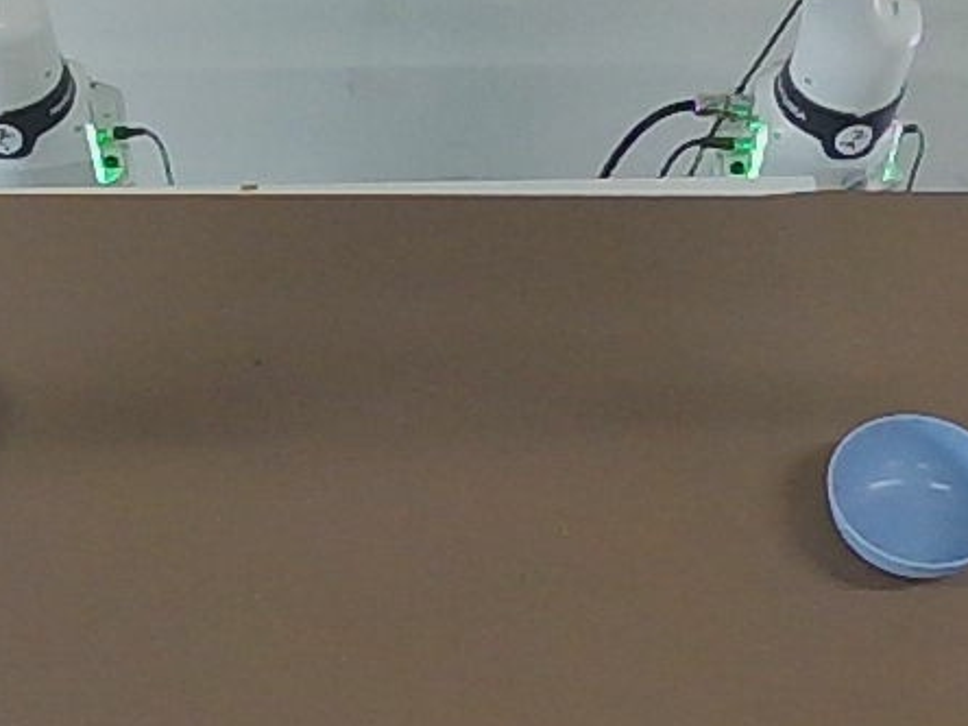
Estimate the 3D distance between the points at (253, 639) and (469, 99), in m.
1.197
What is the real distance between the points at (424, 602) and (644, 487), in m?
0.204
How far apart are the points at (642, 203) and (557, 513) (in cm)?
35.9
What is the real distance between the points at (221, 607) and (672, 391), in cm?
41.3
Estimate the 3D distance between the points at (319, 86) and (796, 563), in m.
1.187
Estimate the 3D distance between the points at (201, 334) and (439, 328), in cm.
20.3
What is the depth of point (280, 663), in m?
0.964
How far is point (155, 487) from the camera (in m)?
1.049
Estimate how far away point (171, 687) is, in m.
0.952
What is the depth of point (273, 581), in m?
1.004
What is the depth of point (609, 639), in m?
0.981
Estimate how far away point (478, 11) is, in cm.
184.3
